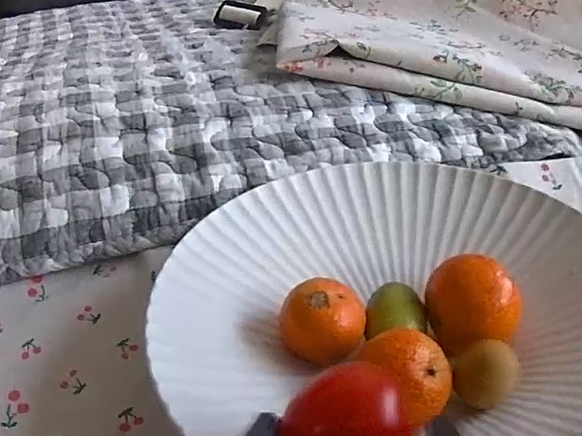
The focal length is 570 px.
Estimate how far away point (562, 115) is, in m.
0.38
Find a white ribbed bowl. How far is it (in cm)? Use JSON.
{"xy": [372, 225], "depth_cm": 28.7}
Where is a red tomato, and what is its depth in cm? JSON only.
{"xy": [346, 433], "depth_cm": 13.3}
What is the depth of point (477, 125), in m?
0.36
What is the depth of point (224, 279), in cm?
24.1
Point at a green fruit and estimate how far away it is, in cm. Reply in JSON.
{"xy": [393, 305], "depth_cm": 23.4}
